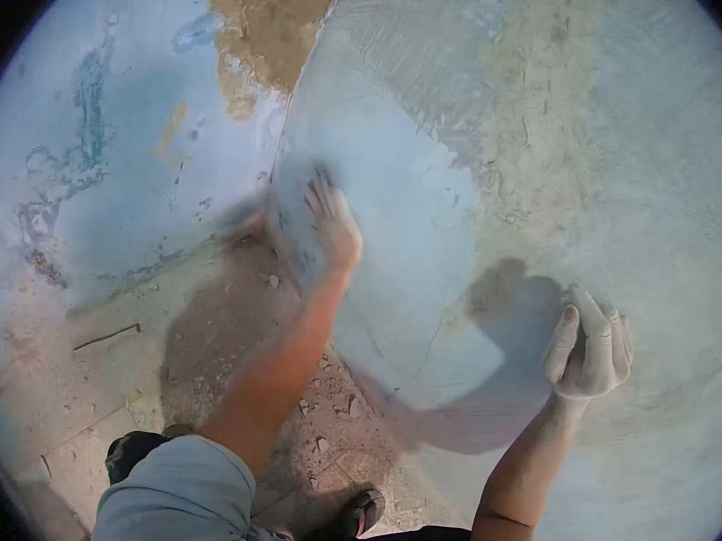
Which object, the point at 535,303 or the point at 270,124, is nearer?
the point at 535,303

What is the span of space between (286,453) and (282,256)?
20.35 inches

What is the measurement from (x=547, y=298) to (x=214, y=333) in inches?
27.78

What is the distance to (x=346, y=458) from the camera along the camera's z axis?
1.995 ft

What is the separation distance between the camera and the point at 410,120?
0.927 feet

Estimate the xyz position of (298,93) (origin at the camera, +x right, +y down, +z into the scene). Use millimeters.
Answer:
(-112, -305, 398)

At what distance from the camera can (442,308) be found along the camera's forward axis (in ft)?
1.20

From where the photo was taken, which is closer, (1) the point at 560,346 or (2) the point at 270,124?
(1) the point at 560,346

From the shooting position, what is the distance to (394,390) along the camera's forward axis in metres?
0.56

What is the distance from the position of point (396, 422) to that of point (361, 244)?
474mm

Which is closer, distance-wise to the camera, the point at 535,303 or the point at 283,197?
the point at 535,303

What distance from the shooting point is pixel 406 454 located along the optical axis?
64.8 centimetres

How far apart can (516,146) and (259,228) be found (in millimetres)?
670

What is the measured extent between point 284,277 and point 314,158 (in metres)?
0.39

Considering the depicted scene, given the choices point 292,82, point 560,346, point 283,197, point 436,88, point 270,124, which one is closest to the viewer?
point 560,346

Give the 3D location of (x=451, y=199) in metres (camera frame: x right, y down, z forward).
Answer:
(0.101, -0.081, 0.293)

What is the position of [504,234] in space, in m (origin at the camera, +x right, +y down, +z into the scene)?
(0.147, -0.039, 0.258)

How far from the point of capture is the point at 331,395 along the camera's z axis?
0.67m

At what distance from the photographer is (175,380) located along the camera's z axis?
52.1 centimetres

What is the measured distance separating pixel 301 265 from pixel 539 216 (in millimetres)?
533

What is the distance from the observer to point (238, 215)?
643 millimetres

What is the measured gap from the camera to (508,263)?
26.8cm

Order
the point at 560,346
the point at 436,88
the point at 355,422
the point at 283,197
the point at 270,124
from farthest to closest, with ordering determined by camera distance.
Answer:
the point at 355,422
the point at 283,197
the point at 270,124
the point at 436,88
the point at 560,346
